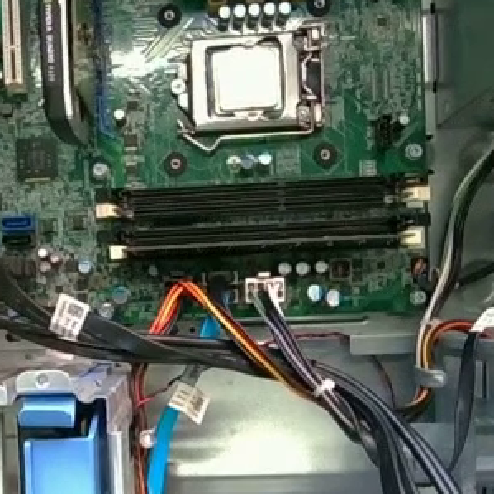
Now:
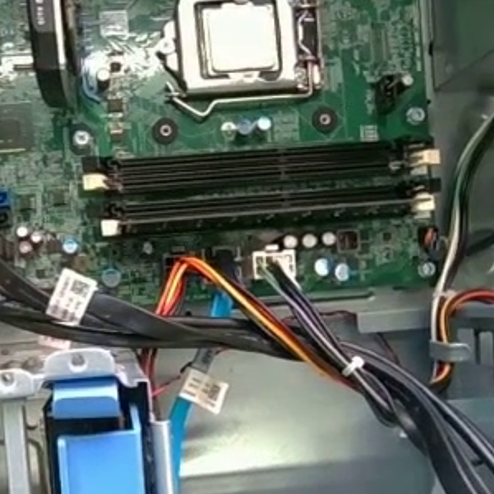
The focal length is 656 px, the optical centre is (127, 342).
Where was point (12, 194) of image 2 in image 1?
[36, 218]
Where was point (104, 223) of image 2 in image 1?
[112, 248]
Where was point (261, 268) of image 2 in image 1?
[252, 293]
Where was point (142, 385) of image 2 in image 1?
[100, 401]
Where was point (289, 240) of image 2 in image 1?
[284, 267]
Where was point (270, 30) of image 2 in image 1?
[275, 72]
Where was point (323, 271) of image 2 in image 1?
[315, 297]
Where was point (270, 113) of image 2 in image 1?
[273, 148]
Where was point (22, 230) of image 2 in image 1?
[42, 251]
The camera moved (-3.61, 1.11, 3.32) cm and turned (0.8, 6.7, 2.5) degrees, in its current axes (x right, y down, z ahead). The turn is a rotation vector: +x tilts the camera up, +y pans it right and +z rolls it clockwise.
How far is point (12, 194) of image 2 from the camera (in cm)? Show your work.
Same point in image 1: (36, 218)
Lens distortion: small
Corrected for the turn = (36, 218) rotated by (-0.8, -6.7, -2.5) degrees = (-49, 230)
Parallax in x = -49 - 12 = -61 px
Pixels from centre = -49 - 127 = -176 px
Depth = (focal length * move right - pixels from centre * move ahead) / parallax = (656 * (-3.61) - (-176) * 3.32) / (-61) = (-2368.16 - (-584.32)) / (-61) = -1783.84 / (-61) = 29.2 cm
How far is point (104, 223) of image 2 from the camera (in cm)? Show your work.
Same point in image 1: (112, 248)
Lens distortion: small
Corrected for the turn = (112, 248) rotated by (-0.8, -6.7, -2.5) degrees = (31, 259)
Parallax in x = 31 - 104 = -73 px
Pixels from centre = 31 - 127 = -96 px
Depth = (focal length * move right - pixels from centre * move ahead) / parallax = (656 * (-3.61) - (-96) * 3.32) / (-73) = (-2368.16 - (-318.72)) / (-73) = -2049.44 / (-73) = 28.1 cm
